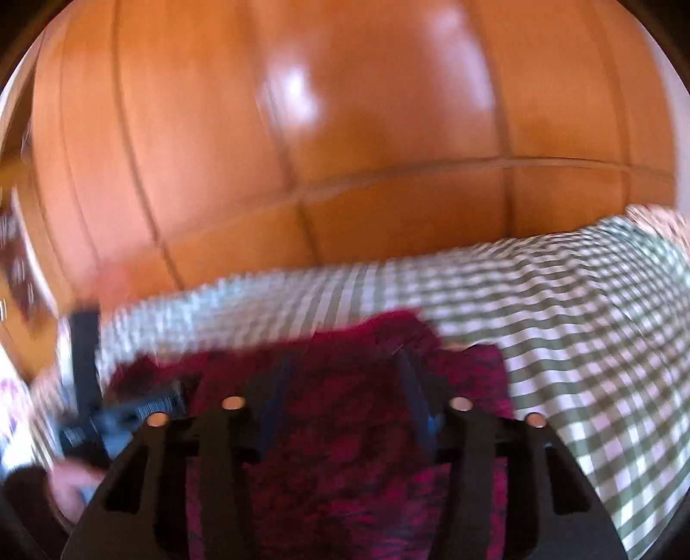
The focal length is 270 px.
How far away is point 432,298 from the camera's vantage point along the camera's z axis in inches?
12.55

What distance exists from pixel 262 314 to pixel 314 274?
0.382 feet

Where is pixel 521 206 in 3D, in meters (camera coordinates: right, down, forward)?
(0.372, -0.179, 0.454)

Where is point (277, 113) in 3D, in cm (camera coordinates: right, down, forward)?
(-12.6, -32.8, 40.5)

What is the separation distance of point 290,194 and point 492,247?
1.265 feet

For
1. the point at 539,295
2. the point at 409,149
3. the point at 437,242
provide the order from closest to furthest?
the point at 539,295 → the point at 409,149 → the point at 437,242

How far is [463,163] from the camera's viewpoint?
42.9 centimetres

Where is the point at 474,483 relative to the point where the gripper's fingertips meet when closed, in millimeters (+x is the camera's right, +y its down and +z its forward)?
(28, 8, -85)

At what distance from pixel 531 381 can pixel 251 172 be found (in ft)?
1.801

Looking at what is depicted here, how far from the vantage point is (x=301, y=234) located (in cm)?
53.7

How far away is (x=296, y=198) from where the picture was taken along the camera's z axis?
0.498m

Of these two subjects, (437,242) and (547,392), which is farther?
(437,242)

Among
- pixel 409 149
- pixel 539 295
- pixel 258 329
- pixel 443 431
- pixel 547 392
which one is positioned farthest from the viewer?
pixel 409 149

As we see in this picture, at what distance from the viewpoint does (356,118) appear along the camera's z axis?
1.308 ft

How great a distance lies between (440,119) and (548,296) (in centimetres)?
34.9

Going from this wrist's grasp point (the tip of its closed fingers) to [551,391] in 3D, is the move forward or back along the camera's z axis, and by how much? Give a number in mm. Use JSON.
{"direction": "forward", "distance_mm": 28}

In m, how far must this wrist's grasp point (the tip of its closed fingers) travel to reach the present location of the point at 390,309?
0.199

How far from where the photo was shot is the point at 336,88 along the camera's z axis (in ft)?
1.209

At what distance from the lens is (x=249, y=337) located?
12.90 inches

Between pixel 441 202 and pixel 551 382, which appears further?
pixel 441 202

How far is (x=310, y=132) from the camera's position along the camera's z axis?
424 mm

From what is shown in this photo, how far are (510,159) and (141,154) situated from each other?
2.673 ft

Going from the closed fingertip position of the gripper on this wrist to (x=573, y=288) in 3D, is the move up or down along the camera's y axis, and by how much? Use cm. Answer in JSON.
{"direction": "up", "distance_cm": 3.9}

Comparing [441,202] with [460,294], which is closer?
[460,294]

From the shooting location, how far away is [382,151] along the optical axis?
433mm

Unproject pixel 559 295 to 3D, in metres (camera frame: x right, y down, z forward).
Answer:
(0.270, 0.006, 0.258)

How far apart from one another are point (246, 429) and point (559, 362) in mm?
254
